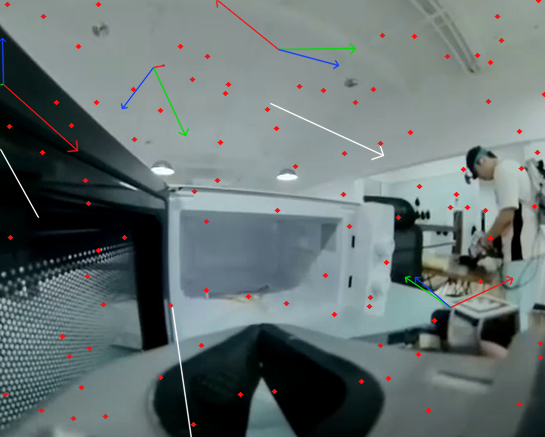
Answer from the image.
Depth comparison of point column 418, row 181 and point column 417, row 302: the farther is point column 418, row 181.
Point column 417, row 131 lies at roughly 266 cm from the camera.
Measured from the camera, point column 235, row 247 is 57 cm away.
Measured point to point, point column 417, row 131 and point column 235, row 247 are 365 cm apart.
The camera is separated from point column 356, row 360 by 6 cm.
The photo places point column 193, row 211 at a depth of 25 cm.
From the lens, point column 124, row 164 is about 10 cm away.
